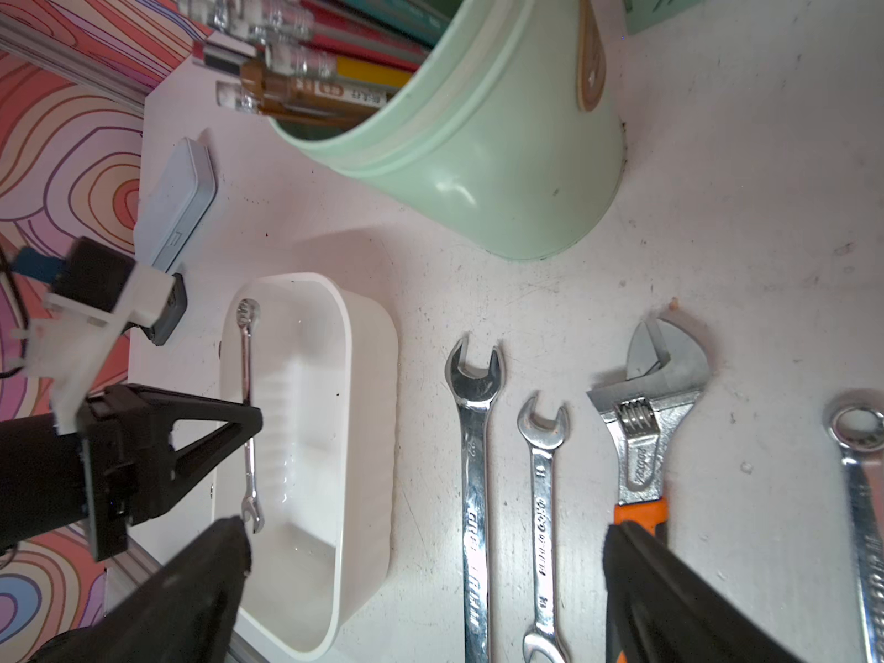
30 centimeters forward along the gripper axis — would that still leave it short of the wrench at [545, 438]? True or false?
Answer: False.
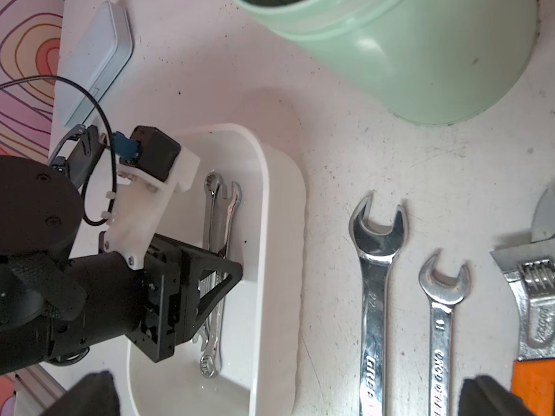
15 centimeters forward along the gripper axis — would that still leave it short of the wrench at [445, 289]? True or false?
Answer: False.
